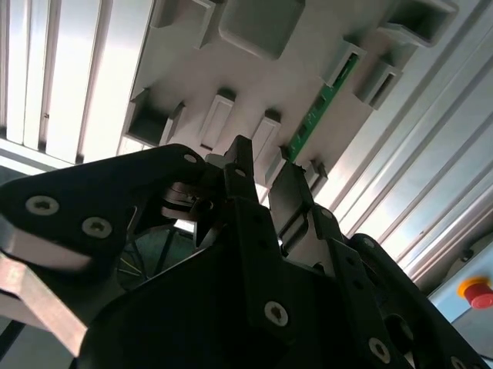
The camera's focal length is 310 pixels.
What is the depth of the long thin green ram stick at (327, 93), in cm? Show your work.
Real span ≈ 10.2 cm
Opposite edges: (288, 156), (352, 54)
Span in pixels = √((352 − 288)² + (156 − 54)²) = 120 px
Depth = focal length × real span ÷ span in pixels = 310 × 10.2 ÷ 120 = 26.4 cm
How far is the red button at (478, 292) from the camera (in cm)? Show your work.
Real span ≈ 2.8 cm
Opposite edges: (478, 283), (478, 308)
Span in pixels = 308 − 283 = 25 px
Depth = focal length × real span ÷ span in pixels = 310 × 2.8 ÷ 25 = 34.7 cm
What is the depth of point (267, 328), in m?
0.06
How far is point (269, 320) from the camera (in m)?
0.06
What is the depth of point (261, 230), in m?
0.09
